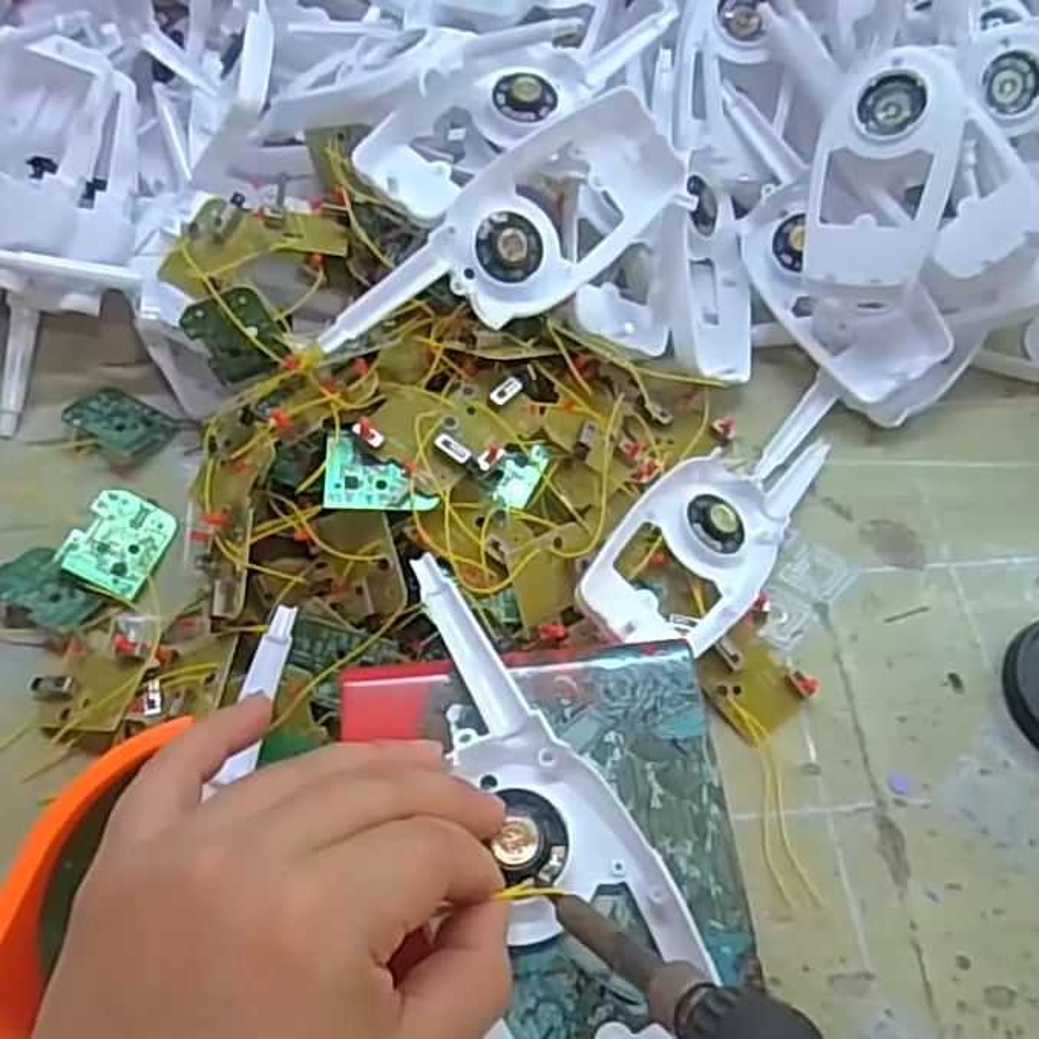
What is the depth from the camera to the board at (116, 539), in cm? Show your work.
Opposite edges: (145, 498), (89, 587)
True size parallel to the image plane ≈ 4.4 cm
Size in pixels = sqrt((145 - 89)^2 + (587 - 498)^2) = 105 px
Focal length ≈ 930 px
Depth = focal length * true size / size in pixels = 930 * 4.4 / 105 = 39.0 cm
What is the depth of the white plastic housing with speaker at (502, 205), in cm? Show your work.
Opposite edges: (322, 351), (635, 93)
True size parallel to the image plane ≈ 16.4 cm
Size in pixels = sqrt((635 - 322)^2 + (351 - 93)^2) = 406 px
Depth = focal length * true size / size in pixels = 930 * 16.4 / 406 = 37.6 cm
